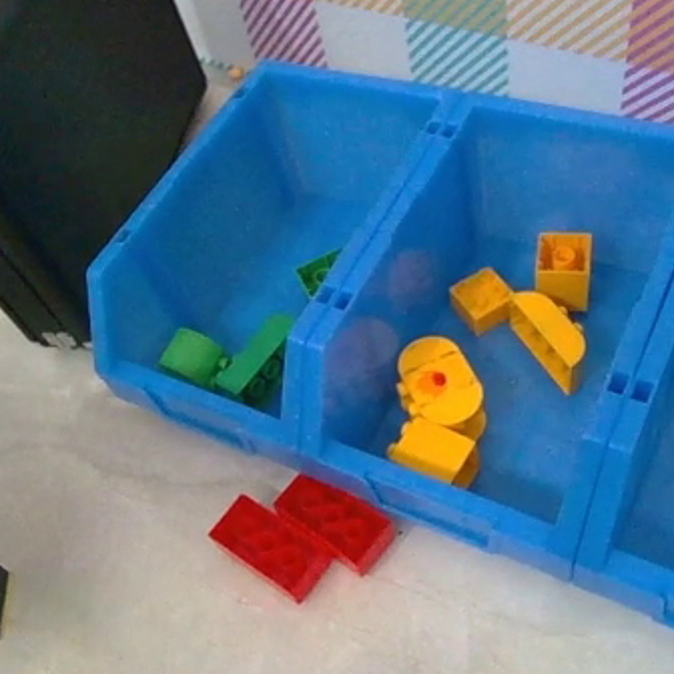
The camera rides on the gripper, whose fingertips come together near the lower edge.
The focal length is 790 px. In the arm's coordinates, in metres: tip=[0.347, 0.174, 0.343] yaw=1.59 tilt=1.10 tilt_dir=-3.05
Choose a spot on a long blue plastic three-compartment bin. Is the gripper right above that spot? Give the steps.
Long blue plastic three-compartment bin: at (402, 213)
Where the gripper would land: below the image
Error right in the image ≈ -0.003 m
Error up in the image ≈ 0.298 m
Image right, in the arm's axes = (cos(yaw), sin(yaw)) = (cos(1.59), sin(1.59)) = (-0.019, 1.000)
Image up, in the arm's axes = (-sin(yaw), cos(yaw)) = (-1.000, -0.019)
Move = error right · image right + error up · image up = -0.003 · (-0.019, 1.000) + 0.298 · (-1.000, -0.019) = (-0.298, -0.009) m
New position = tip + move = (0.347, 0.174) + (-0.298, -0.009) = (0.049, 0.165) m
Length of the move = √((-0.298)² + (-0.009)²) = 0.298 m
Lined up (within 0.02 m)? 0.298 ≥ 0.02, so no
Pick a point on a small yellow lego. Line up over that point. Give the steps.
Small yellow lego: at (482, 297)
Where the gripper would land: below the image
Error right in the image ≈ 0.039 m
Error up in the image ≈ 0.308 m
Image right, in the arm's axes = (cos(yaw), sin(yaw)) = (cos(1.59), sin(1.59)) = (-0.019, 1.000)
Image up, in the arm's axes = (-sin(yaw), cos(yaw)) = (-1.000, -0.019)
Move = error right · image right + error up · image up = 0.039 · (-0.019, 1.000) + 0.308 · (-1.000, -0.019) = (-0.309, 0.033) m
New position = tip + move = (0.347, 0.174) + (-0.309, 0.033) = (0.038, 0.207) m
Length of the move = √((-0.309)² + 0.033²) = 0.311 m
Lined up already (within 0.02 m)? 0.311 ≥ 0.02, so no
